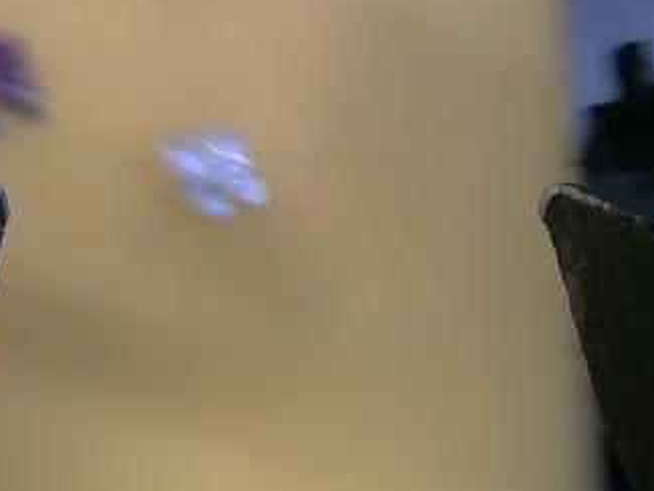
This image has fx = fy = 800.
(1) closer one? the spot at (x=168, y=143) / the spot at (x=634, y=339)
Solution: The spot at (x=634, y=339)
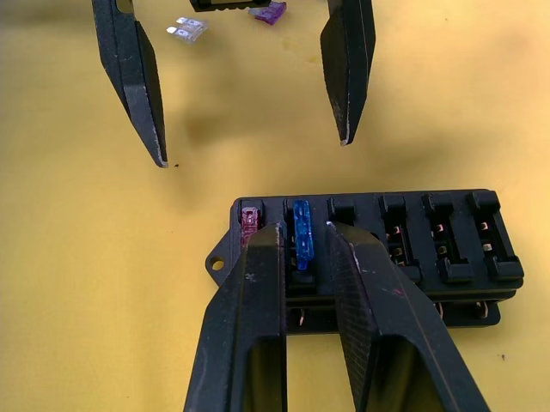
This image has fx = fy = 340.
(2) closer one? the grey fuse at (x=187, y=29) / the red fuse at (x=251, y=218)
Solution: The red fuse
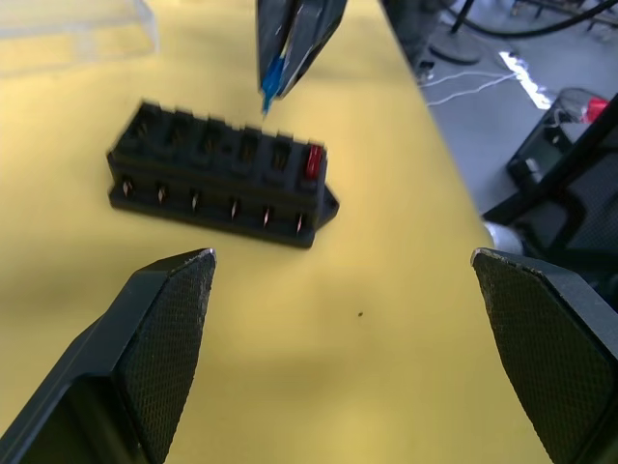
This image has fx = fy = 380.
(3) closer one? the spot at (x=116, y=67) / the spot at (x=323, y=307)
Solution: The spot at (x=323, y=307)
